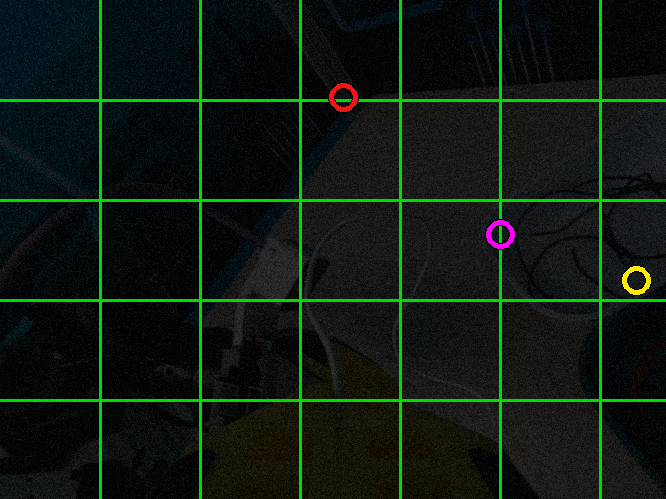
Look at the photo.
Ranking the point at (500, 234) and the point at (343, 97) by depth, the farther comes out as the point at (343, 97).
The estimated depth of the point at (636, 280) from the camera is 0.374 metres.
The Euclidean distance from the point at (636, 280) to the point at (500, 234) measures 0.127 metres.
